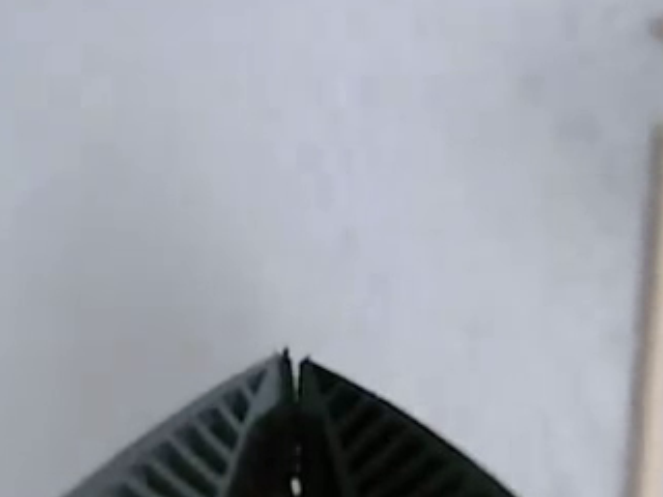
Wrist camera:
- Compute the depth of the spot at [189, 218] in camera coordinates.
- The spot at [189, 218] sits about 23.2 centimetres away.
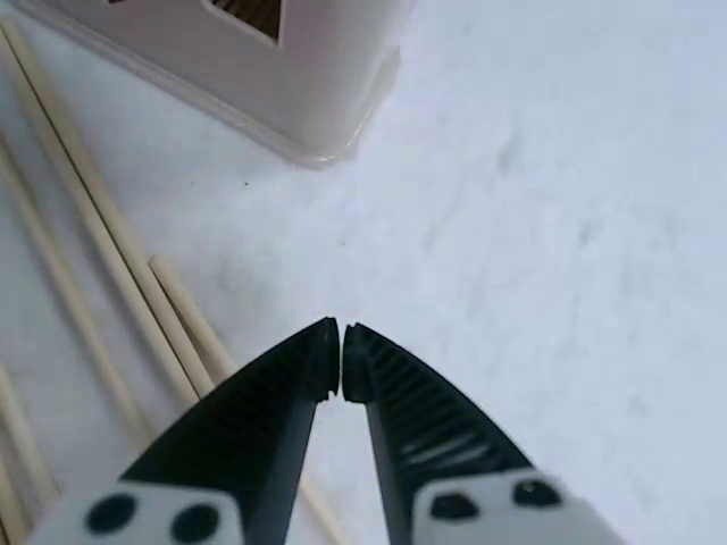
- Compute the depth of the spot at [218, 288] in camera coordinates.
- The spot at [218, 288] sits about 18.2 centimetres away.
